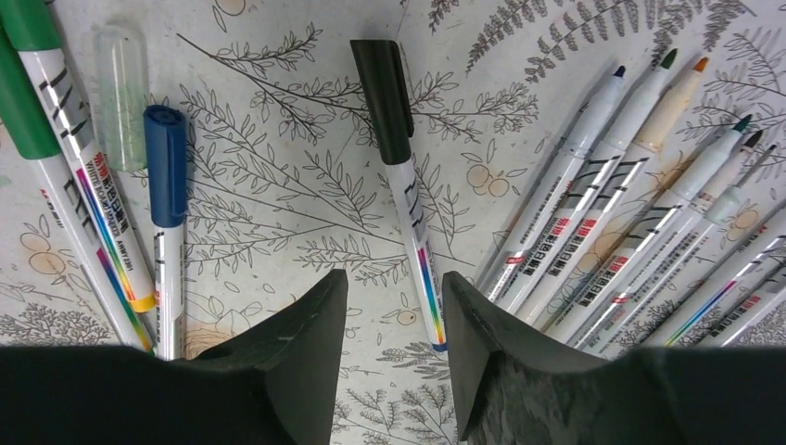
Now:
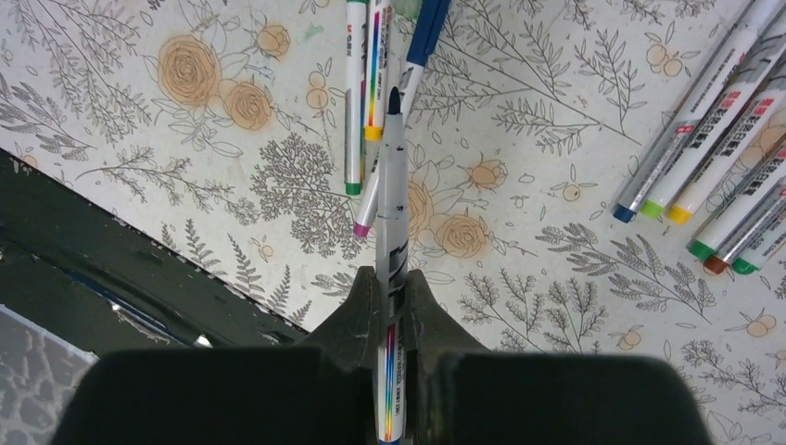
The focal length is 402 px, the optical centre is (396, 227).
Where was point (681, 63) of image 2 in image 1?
[508, 182]
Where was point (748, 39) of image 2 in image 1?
[574, 166]
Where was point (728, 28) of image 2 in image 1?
[555, 142]
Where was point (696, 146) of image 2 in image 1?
[529, 271]
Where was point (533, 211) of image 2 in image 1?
[368, 339]
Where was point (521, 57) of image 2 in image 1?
[312, 192]
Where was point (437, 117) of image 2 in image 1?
[225, 266]
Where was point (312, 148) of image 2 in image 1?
[70, 316]
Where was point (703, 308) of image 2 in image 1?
hidden
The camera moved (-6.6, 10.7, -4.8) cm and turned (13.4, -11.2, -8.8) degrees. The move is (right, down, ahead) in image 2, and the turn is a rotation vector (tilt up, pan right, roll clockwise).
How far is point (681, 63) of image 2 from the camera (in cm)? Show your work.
Match in image 1: (508, 182)
Lens distortion: small
With the camera's turn undone = (508, 182) rotated by (-13.4, 11.2, 8.8) degrees = (599, 302)
Parallax in y = 302 − 63 = 239 px
Pixels from centre = 302 − 227 = 75 px
Depth = (focal length × move down − pixels from centre × move ahead) ÷ parallax = (402 × 10.7 − 75 × (-4.8)) ÷ 239 = (4301.4 − (-360)) ÷ 239 = 4661.4 ÷ 239 = 19.5 cm
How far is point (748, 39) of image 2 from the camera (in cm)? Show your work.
Match in image 1: (574, 166)
Lens distortion: small
With the camera's turn undone = (574, 166) rotated by (-13.4, 11.2, 8.8) degrees = (679, 297)
Parallax in y = 297 − 39 = 258 px
Pixels from centre = 297 − 227 = 70 px
Depth = (focal length × move down − pixels from centre × move ahead) ÷ parallax = (402 × 10.7 − 70 × (-4.8)) ÷ 258 = (4301.4 − (-336)) ÷ 258 = 4637.4 ÷ 258 = 18.0 cm
